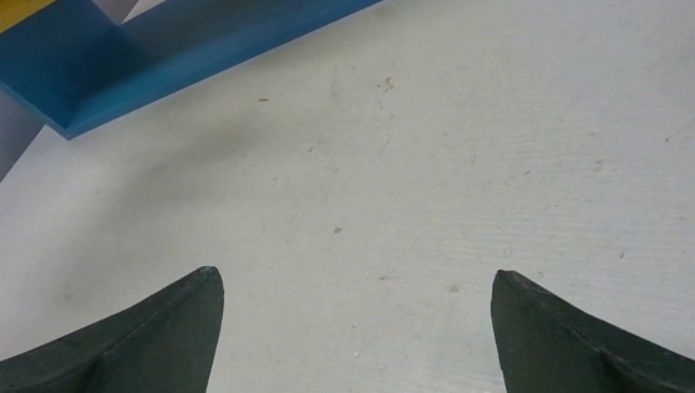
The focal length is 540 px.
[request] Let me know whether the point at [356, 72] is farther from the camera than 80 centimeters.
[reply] No
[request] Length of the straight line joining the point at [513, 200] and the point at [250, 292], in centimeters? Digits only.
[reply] 17.4
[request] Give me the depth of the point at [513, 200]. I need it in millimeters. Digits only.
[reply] 292
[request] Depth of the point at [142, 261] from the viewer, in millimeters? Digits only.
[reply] 429
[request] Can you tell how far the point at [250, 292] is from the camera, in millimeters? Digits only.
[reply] 350
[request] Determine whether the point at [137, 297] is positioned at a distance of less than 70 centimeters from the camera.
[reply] Yes
